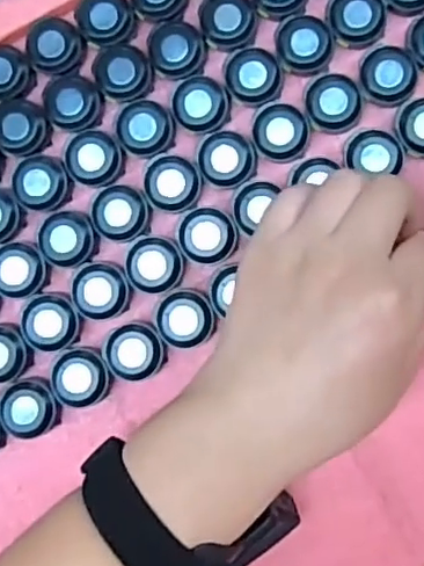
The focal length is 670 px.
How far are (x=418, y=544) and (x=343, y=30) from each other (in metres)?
0.26

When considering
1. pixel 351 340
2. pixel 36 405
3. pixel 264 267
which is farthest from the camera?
pixel 36 405

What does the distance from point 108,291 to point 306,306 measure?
12.6 centimetres

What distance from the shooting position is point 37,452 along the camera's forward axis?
0.37 meters

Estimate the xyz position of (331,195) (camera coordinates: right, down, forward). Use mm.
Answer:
(50, -36, 273)

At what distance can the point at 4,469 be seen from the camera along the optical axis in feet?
1.23

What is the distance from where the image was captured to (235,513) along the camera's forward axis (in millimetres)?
273

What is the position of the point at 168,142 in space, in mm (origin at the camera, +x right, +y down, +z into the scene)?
(-22, -73, 345)

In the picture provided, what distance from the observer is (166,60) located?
339 mm

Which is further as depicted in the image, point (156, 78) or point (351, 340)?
point (156, 78)

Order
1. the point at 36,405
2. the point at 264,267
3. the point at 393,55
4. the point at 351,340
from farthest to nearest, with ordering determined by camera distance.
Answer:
the point at 36,405, the point at 393,55, the point at 264,267, the point at 351,340

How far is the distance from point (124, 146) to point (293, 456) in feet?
0.57

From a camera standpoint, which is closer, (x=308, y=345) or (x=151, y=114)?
(x=308, y=345)

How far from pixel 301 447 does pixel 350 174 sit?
4.40 inches

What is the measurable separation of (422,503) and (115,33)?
0.28m

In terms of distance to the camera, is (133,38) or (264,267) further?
(133,38)

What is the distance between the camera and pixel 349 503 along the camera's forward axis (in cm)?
34.3

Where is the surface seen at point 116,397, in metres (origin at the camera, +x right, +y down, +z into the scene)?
(-0.048, 0.058, 0.364)

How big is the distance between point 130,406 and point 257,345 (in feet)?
0.39

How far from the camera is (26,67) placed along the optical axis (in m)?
0.35

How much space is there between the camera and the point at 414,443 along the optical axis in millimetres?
337

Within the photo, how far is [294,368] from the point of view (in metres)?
0.26

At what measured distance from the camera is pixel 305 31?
0.33 metres
